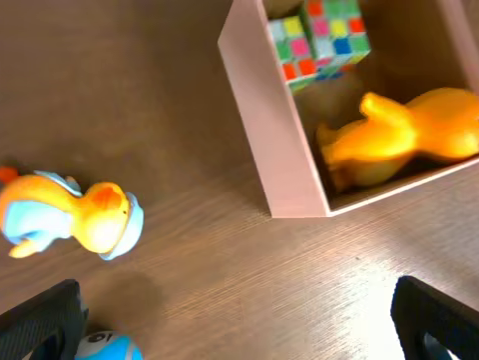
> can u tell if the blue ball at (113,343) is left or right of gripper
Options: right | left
left
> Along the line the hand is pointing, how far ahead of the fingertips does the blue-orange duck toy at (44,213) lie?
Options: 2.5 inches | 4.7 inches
4.7 inches
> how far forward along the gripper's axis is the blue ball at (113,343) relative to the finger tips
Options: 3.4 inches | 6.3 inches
3.4 inches
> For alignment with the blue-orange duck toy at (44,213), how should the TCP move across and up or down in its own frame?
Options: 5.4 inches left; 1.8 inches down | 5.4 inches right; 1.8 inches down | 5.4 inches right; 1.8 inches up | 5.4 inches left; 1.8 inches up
5.4 inches left; 1.8 inches down
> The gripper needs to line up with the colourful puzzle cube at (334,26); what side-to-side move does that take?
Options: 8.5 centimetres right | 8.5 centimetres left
8.5 centimetres right
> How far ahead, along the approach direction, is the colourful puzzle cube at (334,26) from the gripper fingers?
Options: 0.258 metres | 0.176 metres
0.258 metres
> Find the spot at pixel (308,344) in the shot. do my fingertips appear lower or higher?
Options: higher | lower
higher
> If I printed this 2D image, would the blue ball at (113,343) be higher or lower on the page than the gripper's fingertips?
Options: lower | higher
lower
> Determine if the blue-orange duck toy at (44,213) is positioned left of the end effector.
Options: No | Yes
Yes
